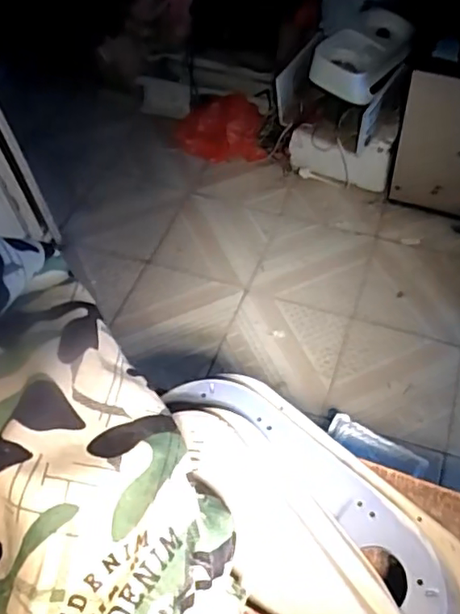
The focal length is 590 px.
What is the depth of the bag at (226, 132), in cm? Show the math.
Endpoints: (176, 128), (261, 128)
Real size ≈ 23.5 cm
Size in pixels = 261 - 176 = 85 px
Distance = focal length * real size / size in pixels = 590 * 23.5 / 85 = 163.1 cm
